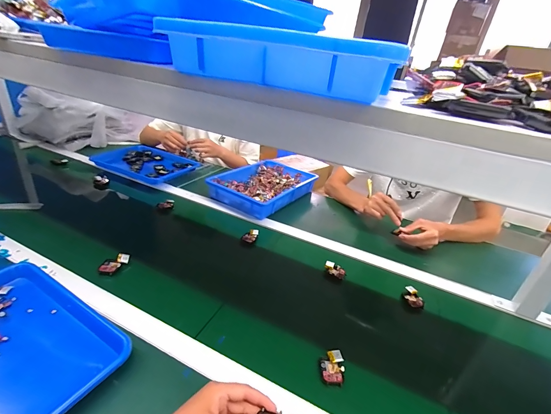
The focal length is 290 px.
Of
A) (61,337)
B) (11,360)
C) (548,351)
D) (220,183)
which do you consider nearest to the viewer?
(11,360)

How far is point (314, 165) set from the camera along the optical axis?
98.58 inches

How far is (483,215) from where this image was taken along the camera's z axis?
33.72 inches

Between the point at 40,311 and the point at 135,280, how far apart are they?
166mm

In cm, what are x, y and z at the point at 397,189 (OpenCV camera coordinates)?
(43.2, -6.0, 100.8)

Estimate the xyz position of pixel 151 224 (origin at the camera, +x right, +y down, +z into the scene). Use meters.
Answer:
(-0.655, 0.090, 1.514)

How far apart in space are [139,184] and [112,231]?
1.849 ft

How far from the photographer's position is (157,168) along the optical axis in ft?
3.424

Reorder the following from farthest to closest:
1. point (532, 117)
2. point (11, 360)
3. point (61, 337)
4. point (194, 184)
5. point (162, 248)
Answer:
point (162, 248), point (194, 184), point (61, 337), point (11, 360), point (532, 117)

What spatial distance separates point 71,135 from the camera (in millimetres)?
1118

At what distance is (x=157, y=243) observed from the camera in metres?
1.601

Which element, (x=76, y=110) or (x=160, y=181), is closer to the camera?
(x=160, y=181)

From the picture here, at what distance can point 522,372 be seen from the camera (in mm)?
612

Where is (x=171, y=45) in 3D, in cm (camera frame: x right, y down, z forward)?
(-9.5, -14.9, 26.3)

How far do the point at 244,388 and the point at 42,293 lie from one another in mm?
421

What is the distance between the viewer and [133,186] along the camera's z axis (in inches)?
39.39

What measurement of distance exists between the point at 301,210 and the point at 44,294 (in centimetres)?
74.9

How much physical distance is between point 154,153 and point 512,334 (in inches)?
48.53

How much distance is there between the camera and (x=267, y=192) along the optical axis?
0.924 metres

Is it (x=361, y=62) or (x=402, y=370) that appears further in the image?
(x=402, y=370)

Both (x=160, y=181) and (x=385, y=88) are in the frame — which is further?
(x=160, y=181)

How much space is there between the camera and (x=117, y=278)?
60.1cm

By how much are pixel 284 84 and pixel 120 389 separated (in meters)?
0.466
